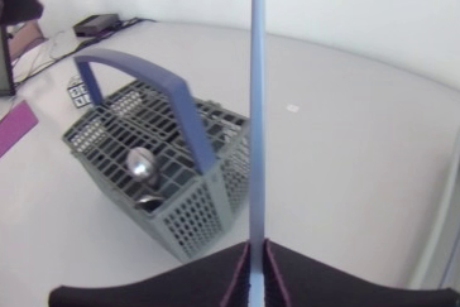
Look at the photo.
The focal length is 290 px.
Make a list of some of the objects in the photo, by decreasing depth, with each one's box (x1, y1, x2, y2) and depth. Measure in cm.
1. black box: [73, 14, 120, 37], 87.5 cm
2. metal spoon: [126, 147, 159, 190], 24.4 cm
3. gray cutlery basket: [63, 49, 249, 262], 24.1 cm
4. metal spoon: [135, 193, 164, 212], 23.9 cm

